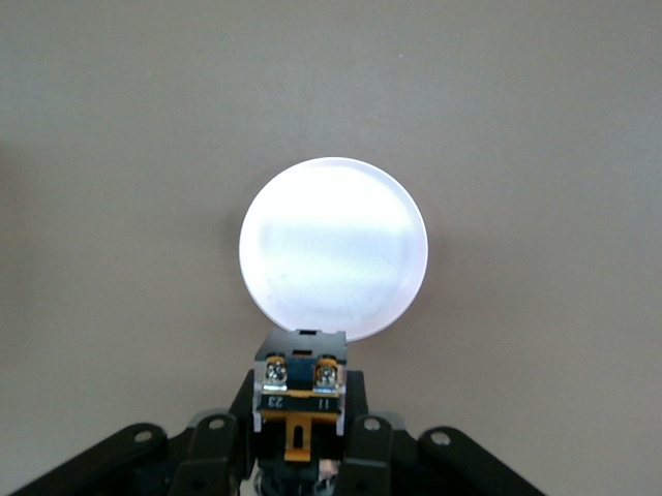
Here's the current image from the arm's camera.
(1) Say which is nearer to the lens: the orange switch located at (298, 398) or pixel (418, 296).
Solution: The orange switch located at (298, 398).
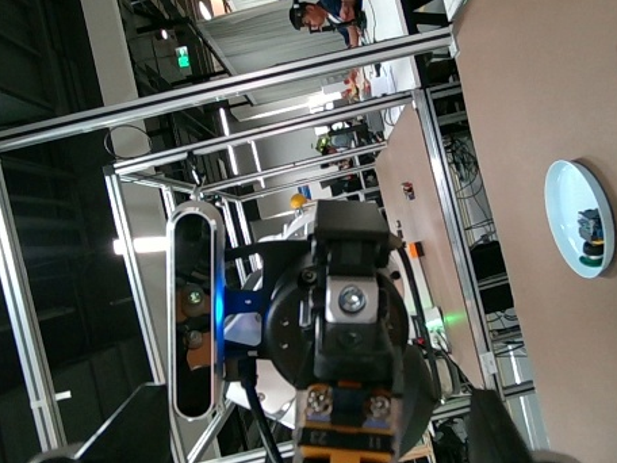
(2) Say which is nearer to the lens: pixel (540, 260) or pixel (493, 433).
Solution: Pixel (493, 433).
